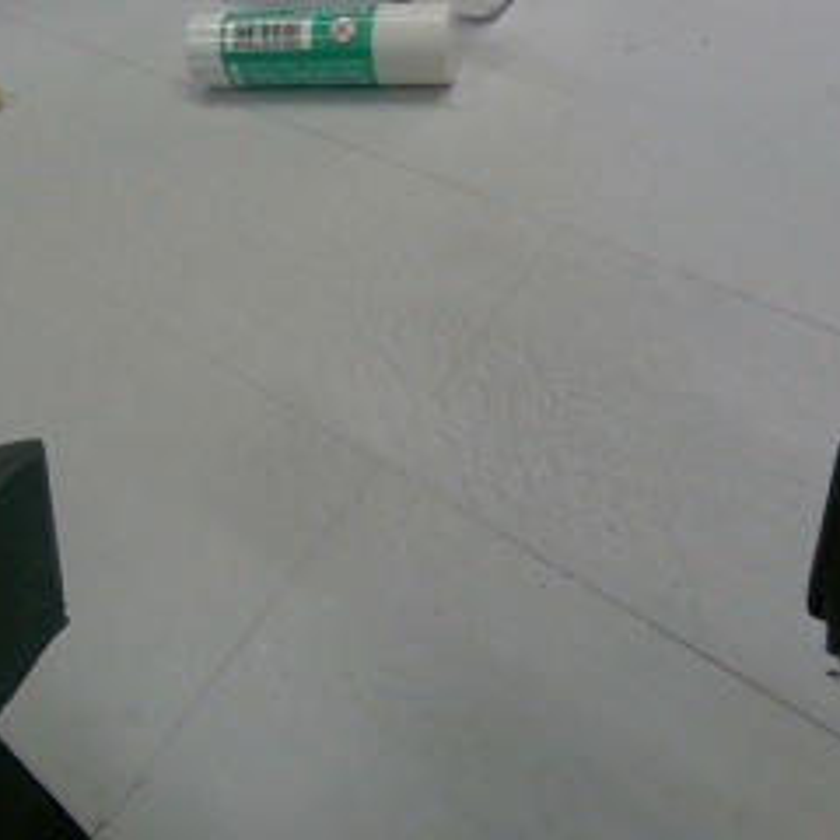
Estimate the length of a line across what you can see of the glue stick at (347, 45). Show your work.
Physical span ≈ 9.7 cm
Opposite edges: (187, 45), (456, 45)
Span in pixels = 456 − 187 = 269 px
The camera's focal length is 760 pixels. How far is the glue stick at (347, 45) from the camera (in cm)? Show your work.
Depth = focal length × physical span / span in pixels = 760 × 9.7 / 269 = 27.4 cm
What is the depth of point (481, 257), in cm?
22.8
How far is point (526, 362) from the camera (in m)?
0.21
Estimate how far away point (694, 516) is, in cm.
17.9
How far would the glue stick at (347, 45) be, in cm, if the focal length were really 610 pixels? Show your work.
Depth = focal length × physical span / span in pixels = 610 × 9.7 / 269 = 22.0 cm
